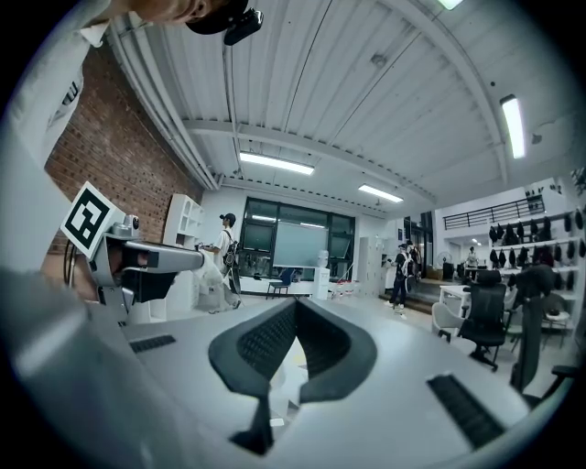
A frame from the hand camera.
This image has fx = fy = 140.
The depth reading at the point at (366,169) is 2.10 metres.
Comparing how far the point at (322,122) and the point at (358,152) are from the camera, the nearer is the point at (322,122).
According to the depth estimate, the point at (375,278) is 3.70 metres from the camera.
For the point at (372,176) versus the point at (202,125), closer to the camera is the point at (202,125).
